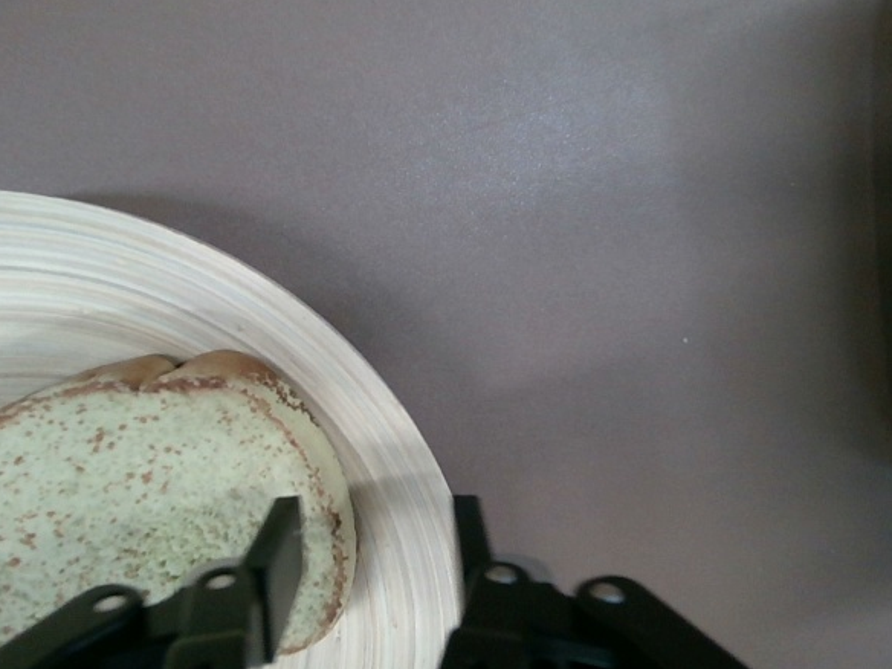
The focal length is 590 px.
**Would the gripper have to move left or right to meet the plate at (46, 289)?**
left

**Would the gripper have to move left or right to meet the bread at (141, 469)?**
left

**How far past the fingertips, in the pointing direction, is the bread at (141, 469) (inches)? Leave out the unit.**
0.4

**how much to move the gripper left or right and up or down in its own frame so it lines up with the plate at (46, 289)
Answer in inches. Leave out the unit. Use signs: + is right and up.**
-3.9, 2.5

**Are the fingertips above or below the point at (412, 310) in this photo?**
below

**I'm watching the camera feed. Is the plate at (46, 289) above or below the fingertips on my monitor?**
above

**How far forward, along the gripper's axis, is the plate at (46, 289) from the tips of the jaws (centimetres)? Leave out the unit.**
1.8

